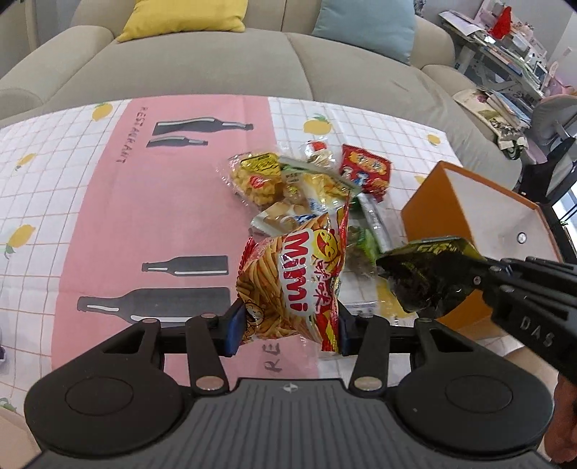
Q1. From this vantage point, how far off is the point at (470,345)?
A1. 7.0 centimeters.

Q2. What's the camera's distance to the tablecloth at (89,217)?
A2. 28.0 centimeters.

Q3. The dark green packet at (429,278) is how far from the camera?
A3. 16.3 centimeters.

Q4. Is the point at (404,200) farther from the camera than the point at (466,108)? (yes/no)
A4. No.

Q5. Can you tell how far the point at (207,147) is from the camera?
A5. 38.5 centimeters.

Q6. I'm trying to figure out if the point at (138,103) or the point at (194,233) is closer to the camera. Which?
A6. The point at (194,233).

